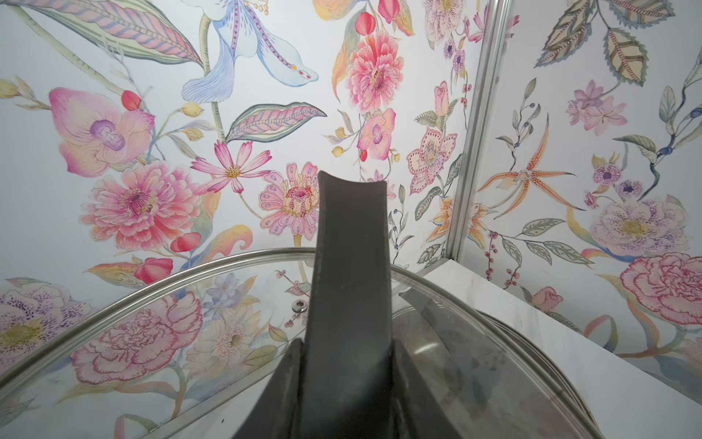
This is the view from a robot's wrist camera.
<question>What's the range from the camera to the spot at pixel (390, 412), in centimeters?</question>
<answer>7.5 cm.</answer>
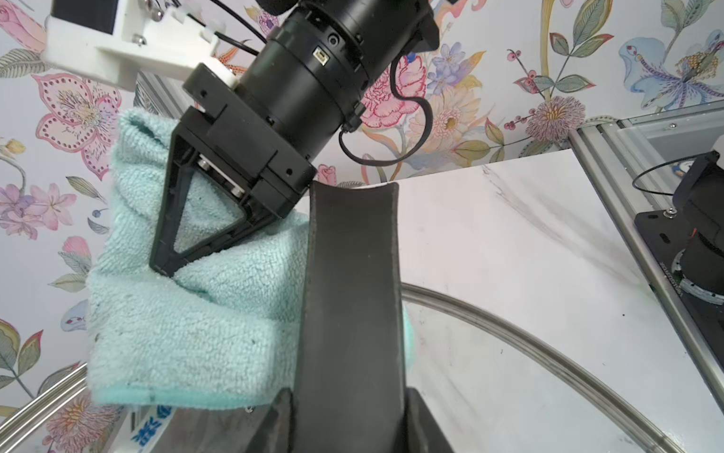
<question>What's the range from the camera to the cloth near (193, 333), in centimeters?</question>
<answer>14.6 cm.</answer>
